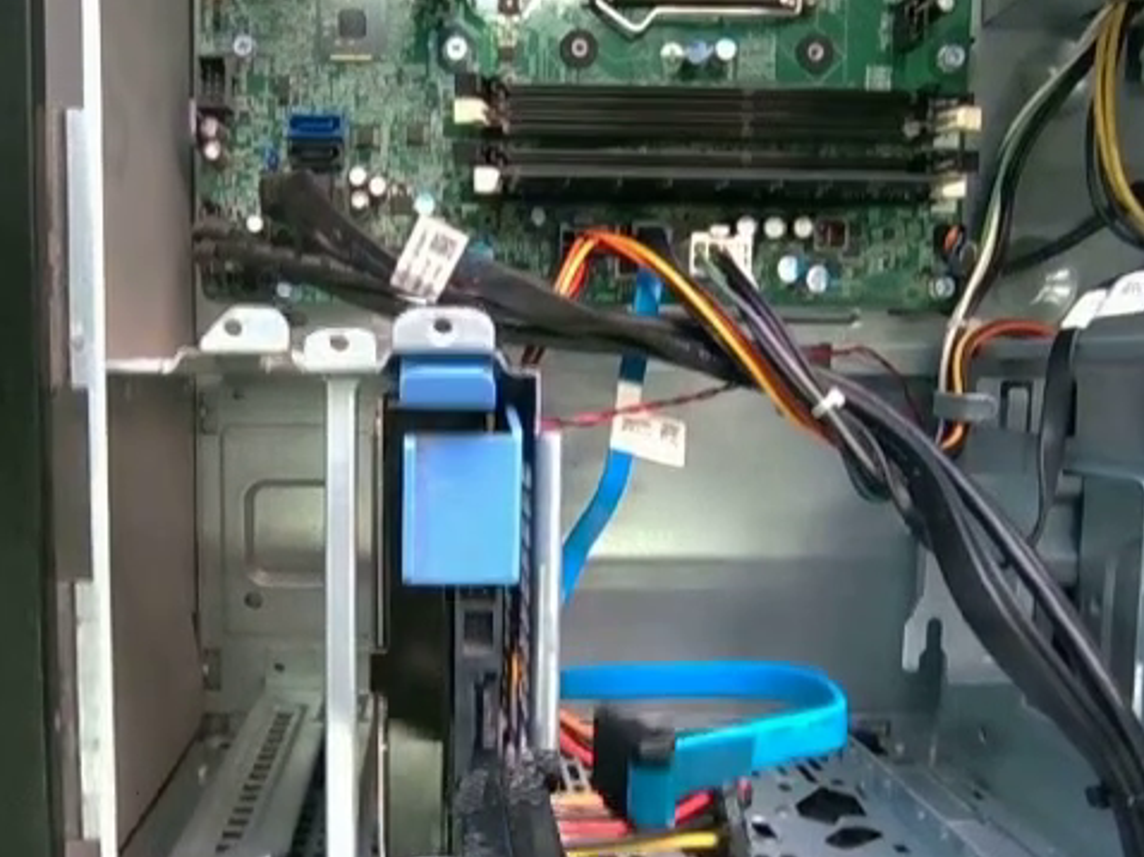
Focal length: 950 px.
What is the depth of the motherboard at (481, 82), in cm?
29.7
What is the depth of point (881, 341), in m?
0.313
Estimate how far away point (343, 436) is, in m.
0.167
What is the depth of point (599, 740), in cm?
15.9
